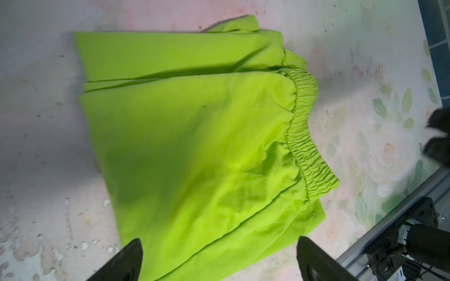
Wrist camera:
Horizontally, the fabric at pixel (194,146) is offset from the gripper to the left.
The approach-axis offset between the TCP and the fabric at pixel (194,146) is 0.104 metres.
